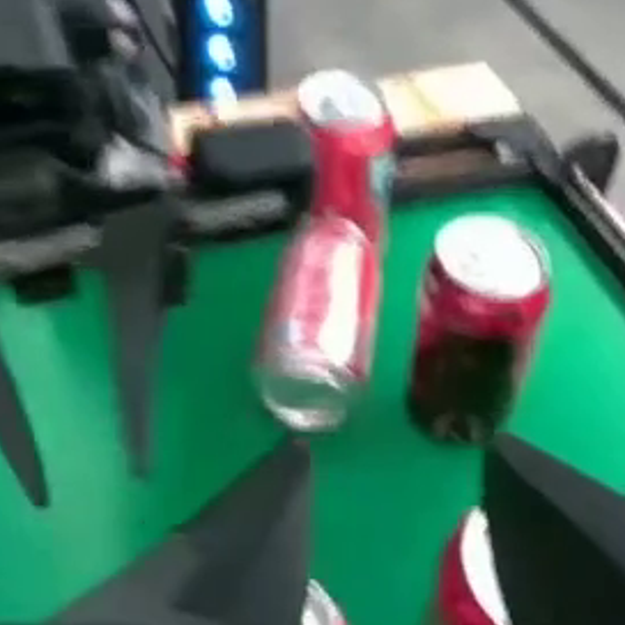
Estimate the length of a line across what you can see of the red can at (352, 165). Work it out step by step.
True span ≈ 9.9 cm
Edges: (340, 71), (361, 228)
Apparent span = √((361 − 340)² + (228 − 71)²) = 158 px
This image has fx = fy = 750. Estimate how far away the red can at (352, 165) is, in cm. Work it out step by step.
Distance = focal length × true span / apparent span = 750 × 9.9 / 158 = 47.0 cm
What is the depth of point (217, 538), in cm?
7.2
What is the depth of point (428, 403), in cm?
41.9
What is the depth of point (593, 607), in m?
0.073
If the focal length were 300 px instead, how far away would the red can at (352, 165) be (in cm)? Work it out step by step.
Distance = focal length × true span / apparent span = 300 × 9.9 / 158 = 18.8 cm
